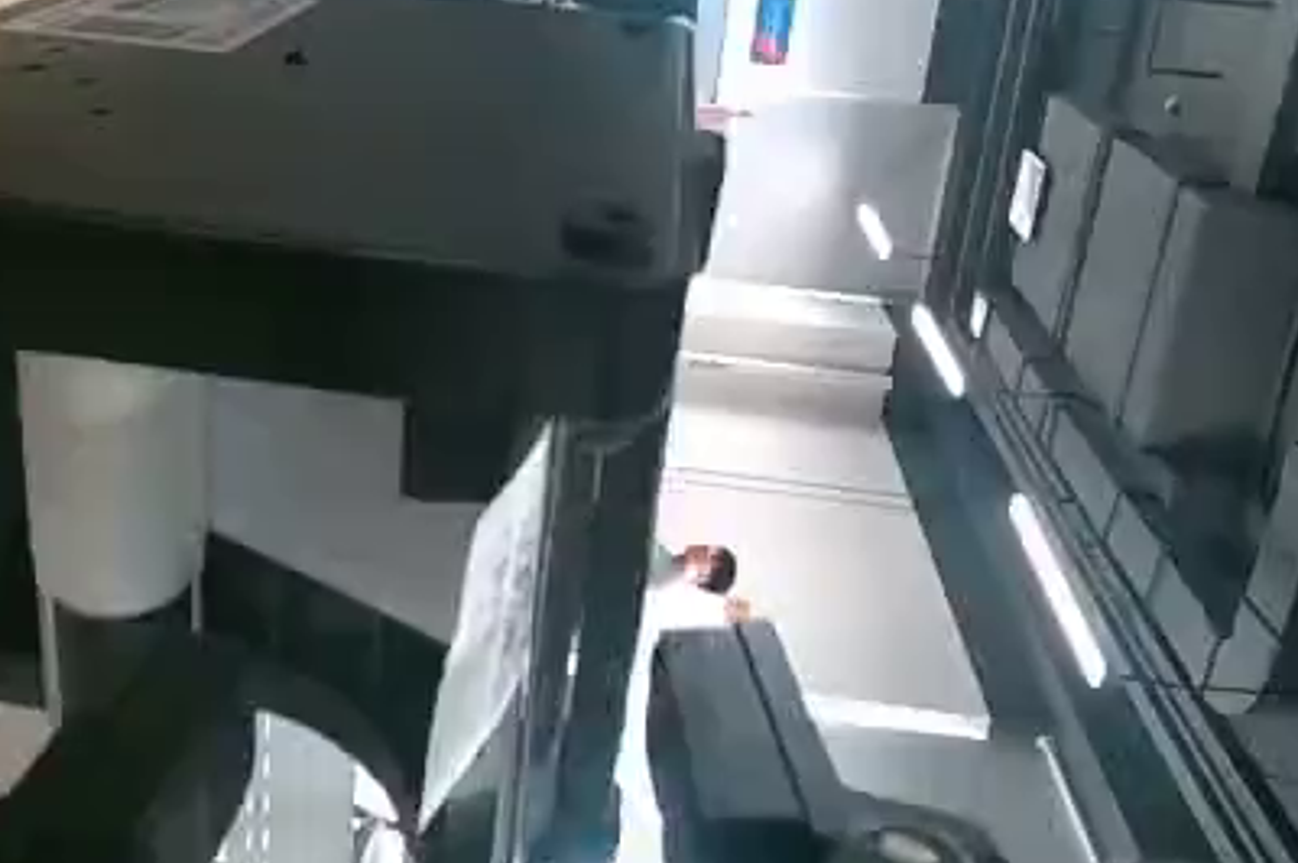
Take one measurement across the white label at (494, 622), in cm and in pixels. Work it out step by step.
Real size ≈ 5.0 cm
Edges: (461, 777), (534, 444)
Apparent size = √((534 − 461)² + (777 − 444)²) = 341 px
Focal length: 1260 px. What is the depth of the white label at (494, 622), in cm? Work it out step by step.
Distance = focal length × real size / apparent size = 1260 × 5.0 / 341 = 18.5 cm
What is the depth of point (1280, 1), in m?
4.675
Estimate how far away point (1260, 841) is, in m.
4.040
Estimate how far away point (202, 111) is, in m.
0.213
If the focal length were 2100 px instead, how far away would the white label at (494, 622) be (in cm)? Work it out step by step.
Distance = focal length × real size / apparent size = 2100 × 5.0 / 341 = 30.8 cm
